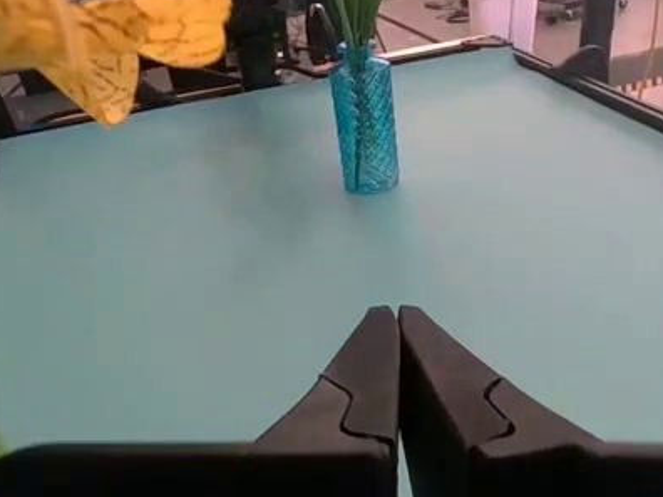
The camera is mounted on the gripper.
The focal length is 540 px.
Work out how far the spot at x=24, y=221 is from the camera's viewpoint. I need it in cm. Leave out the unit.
55.1
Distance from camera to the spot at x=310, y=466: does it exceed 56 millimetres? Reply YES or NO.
NO.
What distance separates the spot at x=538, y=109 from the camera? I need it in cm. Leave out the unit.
62.2
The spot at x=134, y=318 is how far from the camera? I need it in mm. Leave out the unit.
399
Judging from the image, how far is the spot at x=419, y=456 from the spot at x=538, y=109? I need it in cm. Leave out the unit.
61.6
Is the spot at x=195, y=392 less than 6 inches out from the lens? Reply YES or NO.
NO.
